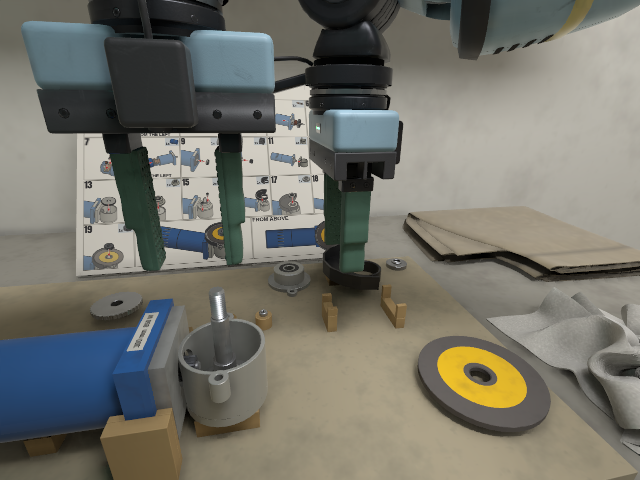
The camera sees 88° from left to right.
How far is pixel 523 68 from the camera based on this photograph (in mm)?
700

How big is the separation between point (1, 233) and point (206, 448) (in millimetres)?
668

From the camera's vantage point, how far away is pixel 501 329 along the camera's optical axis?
371mm

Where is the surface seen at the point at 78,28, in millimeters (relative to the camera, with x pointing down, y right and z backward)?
(-95, -108, -150)

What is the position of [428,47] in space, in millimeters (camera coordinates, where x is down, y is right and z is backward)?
(-374, 211, -648)

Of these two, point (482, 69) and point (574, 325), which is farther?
point (482, 69)

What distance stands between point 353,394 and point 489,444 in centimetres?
10.1

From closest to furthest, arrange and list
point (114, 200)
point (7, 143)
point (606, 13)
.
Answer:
point (606, 13), point (114, 200), point (7, 143)

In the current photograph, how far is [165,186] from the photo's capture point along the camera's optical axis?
19.85 inches

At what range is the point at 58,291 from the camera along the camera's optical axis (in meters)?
0.41

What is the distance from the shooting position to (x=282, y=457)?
223 mm

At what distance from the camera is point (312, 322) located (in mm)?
361

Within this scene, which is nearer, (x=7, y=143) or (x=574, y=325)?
(x=574, y=325)

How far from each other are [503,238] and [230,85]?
0.53 m

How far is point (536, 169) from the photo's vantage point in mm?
797

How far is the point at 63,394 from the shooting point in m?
0.19

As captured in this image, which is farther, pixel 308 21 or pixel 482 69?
pixel 482 69

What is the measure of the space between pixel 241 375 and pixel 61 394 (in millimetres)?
102

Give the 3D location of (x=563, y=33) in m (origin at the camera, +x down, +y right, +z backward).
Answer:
(-0.130, 0.153, -0.210)

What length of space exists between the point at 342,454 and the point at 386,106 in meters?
0.26

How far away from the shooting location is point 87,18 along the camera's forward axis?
0.53 metres

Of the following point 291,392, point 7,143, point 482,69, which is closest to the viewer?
point 291,392

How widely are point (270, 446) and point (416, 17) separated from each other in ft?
2.35
